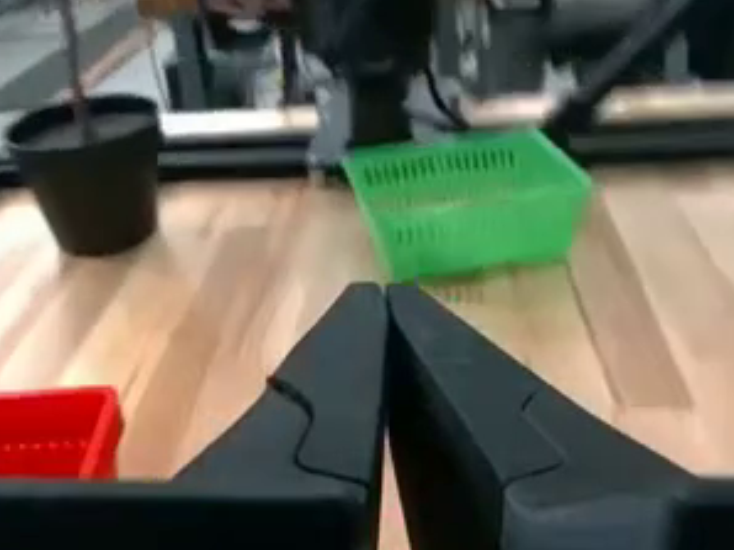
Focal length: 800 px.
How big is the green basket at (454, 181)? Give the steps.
True size ≈ 15.5 cm
Edges: (365, 217), (592, 187)
Apparent size = √((592 - 365)² + (217 - 187)²) = 229 px
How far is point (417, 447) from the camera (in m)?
0.083
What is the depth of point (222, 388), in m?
0.476
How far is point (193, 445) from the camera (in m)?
0.434
